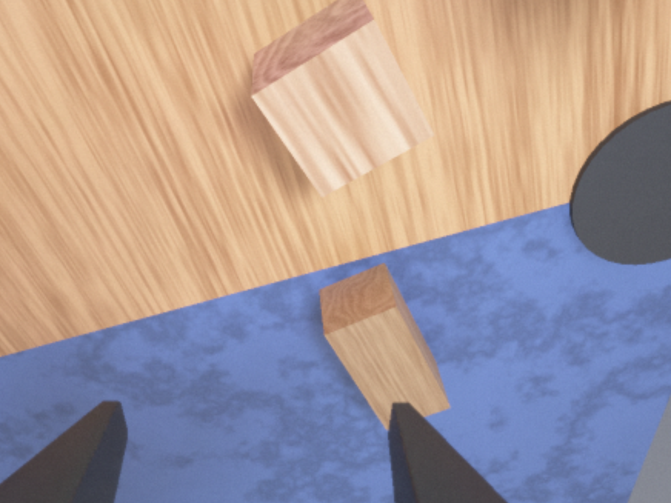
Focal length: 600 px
Prompt: Guess how far the point at (385, 53) is from the lens.
Response: 20.5 centimeters.

Prompt: How far is the block @ (337, 96) to the point at (480, 331)?
Response: 19.5 centimeters.

Prompt: Please identify which of the point at (480, 331) and the point at (183, 480) is nearest the camera.
Response: The point at (480, 331).

Prompt: So how far away from us is the coaster @ (668, 180) in this picture?
Response: 30.1 centimeters.

Prompt: What's the camera's distance to the block @ (337, 96)?
Response: 21.2 centimeters.

Prompt: The coaster @ (668, 180) to the point at (236, 254), how far?
Response: 21.7 centimeters.

Prompt: In the actual world, the point at (267, 251) is how far from the point at (385, 53)?
Response: 13.4 centimeters.

Prompt: From the camera, how far is the point at (267, 251)?
Response: 30.7 centimeters.

